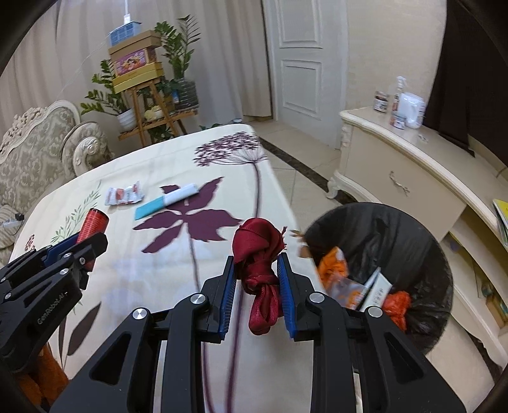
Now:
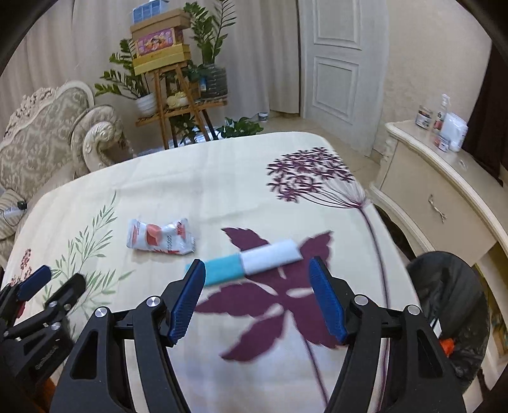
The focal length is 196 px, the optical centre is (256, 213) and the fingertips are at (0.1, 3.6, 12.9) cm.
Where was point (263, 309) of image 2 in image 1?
[171, 223]
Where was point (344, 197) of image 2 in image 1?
[243, 158]
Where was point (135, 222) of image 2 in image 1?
[110, 188]
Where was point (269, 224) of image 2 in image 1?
[186, 180]
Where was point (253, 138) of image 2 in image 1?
[195, 133]
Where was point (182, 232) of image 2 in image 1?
[136, 190]
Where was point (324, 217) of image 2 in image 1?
[223, 171]
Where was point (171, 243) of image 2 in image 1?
[129, 197]
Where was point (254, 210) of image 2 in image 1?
[180, 174]
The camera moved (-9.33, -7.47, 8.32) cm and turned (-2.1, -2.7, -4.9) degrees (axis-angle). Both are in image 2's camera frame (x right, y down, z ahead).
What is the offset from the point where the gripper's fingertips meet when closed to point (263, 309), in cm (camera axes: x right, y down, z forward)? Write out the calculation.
Same point in image 1: (171, 223)
Lens distortion: too large to triangulate
Depth ≈ 13.1 cm
Right of the camera ≈ 0.5 cm
Down from the camera ≈ 7.0 cm
Offset = (right, down, depth) − fingertips = (0.5, 7.0, 13.1) − (0.1, 3.6, 12.9) = (0.4, 3.4, 0.2) cm
Between the fingers? no
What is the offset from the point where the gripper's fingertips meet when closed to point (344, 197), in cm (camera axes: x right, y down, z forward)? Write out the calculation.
Same point in image 1: (243, 158)
Lens distortion: too large to triangulate
Depth ≈ 19.7 cm
Right of the camera ≈ 9.5 cm
Down from the camera ≈ -1.8 cm
Offset = (right, down, depth) − fingertips = (9.5, -1.8, 19.7) − (0.1, 3.6, 12.9) = (9.4, -5.4, 6.8) cm
Between the fingers? no
